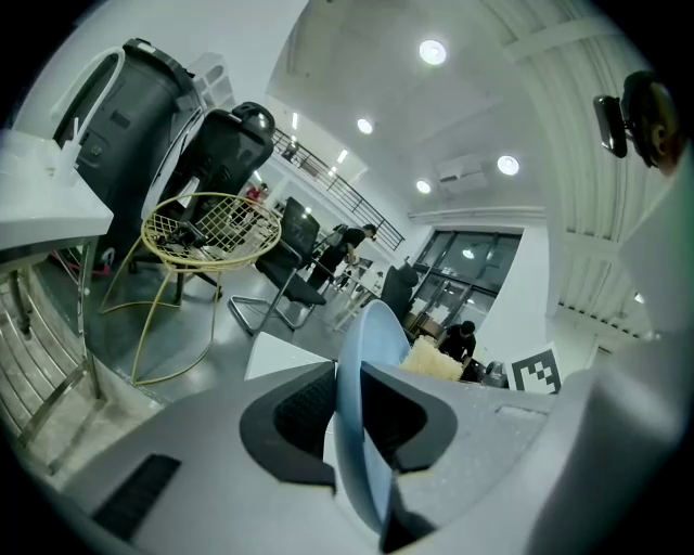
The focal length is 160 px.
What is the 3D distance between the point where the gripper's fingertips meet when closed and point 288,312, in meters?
1.699

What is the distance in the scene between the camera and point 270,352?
31.4 cm

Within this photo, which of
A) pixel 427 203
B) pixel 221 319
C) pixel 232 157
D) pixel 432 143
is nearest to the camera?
pixel 232 157

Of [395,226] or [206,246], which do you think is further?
[395,226]

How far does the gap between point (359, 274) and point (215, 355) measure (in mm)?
2315

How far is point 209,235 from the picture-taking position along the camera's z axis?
0.620 meters

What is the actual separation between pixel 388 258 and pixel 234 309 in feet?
19.361

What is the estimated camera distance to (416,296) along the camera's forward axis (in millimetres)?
5048

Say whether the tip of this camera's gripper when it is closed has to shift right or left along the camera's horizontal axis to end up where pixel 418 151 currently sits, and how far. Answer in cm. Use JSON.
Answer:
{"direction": "right", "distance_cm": 223.9}

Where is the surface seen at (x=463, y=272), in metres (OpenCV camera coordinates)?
(3.417, -0.251, 4.100)

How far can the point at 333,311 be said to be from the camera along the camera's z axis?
292.3 centimetres

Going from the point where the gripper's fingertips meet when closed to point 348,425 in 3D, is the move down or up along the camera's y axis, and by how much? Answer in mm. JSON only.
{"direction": "down", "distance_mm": 28}

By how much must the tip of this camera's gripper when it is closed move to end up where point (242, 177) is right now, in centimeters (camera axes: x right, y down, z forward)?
(-50.0, -55.9, 53.3)

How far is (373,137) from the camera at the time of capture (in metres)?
4.250

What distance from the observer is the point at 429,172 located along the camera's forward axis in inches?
173.19

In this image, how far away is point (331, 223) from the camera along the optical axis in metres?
5.397

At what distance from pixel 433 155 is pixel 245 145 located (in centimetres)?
545.3

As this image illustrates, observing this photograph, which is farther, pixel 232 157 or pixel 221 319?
pixel 221 319

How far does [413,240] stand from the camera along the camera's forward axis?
589.9 cm

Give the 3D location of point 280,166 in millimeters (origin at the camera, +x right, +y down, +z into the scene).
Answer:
(-1993, -3610, 4347)

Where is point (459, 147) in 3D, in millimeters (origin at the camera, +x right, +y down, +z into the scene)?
(3070, -3568, 3122)

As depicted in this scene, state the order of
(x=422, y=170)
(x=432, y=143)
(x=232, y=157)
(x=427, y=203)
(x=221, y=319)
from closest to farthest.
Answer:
(x=232, y=157) < (x=221, y=319) < (x=432, y=143) < (x=422, y=170) < (x=427, y=203)

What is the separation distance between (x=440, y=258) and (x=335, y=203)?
3.932m

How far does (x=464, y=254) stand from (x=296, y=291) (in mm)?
5244

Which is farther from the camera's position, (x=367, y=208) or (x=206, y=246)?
(x=367, y=208)

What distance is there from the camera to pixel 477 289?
11.757 feet

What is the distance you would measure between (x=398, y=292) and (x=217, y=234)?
1334 millimetres
